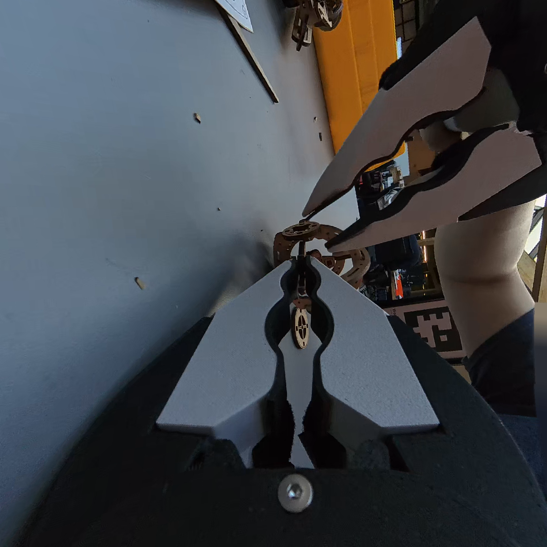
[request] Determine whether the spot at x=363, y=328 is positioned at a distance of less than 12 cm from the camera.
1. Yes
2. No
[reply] 1
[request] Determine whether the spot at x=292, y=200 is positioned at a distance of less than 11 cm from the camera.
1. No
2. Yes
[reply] 1
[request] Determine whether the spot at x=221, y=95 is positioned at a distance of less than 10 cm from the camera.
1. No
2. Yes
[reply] 1
